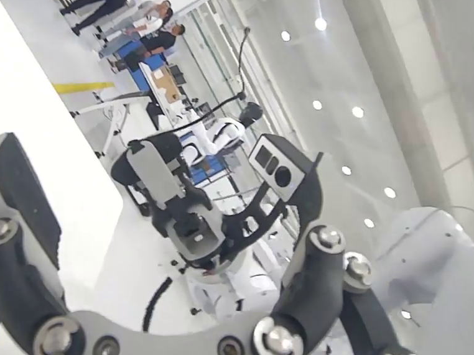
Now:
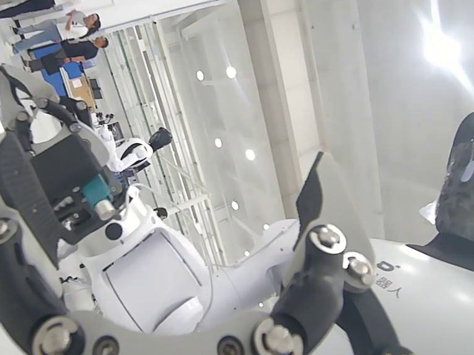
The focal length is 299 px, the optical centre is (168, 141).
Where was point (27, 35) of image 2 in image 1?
[109, 37]
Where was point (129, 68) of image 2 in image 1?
[208, 46]
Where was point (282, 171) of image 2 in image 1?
[400, 124]
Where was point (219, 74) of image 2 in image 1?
[308, 29]
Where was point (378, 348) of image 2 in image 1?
on the gripper
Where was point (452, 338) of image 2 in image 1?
out of view
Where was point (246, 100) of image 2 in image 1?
[345, 52]
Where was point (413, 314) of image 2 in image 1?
out of view
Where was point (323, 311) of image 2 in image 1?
on the gripper
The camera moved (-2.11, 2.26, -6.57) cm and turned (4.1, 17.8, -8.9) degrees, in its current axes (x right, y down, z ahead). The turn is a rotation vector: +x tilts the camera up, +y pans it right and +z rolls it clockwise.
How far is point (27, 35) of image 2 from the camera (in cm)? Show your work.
In image 1: (109, 37)
Lens distortion: small
With the camera's turn undone = (109, 37) rotated by (-4.1, -17.8, 8.9) degrees = (24, 35)
Disparity in x = 24 - 27 = -3 px, too small to triangulate
Depth by eye: about 476.1 cm
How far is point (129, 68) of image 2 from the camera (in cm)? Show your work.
In image 1: (208, 46)
Lens distortion: small
With the camera's turn undone = (208, 46) rotated by (-4.1, -17.8, 8.9) degrees = (127, 69)
Disparity in x = 127 - 129 = -2 px, too small to triangulate
Depth by eye: about 596.3 cm
